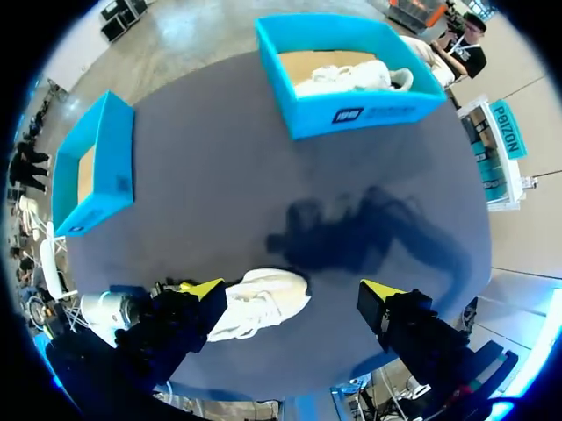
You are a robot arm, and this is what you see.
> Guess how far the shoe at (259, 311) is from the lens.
around 0.257 m
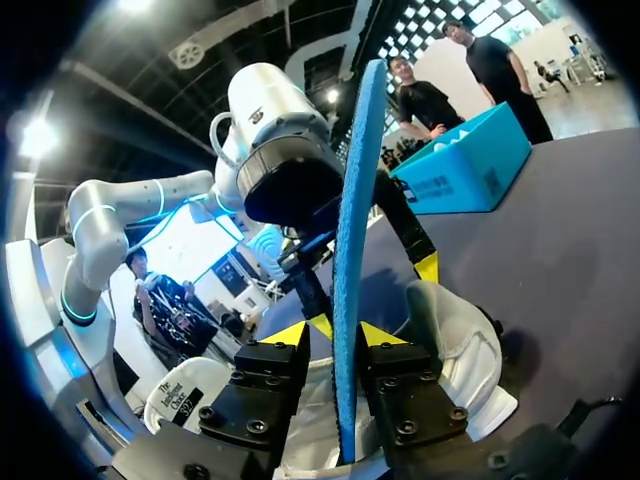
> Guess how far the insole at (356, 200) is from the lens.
around 0.065 m
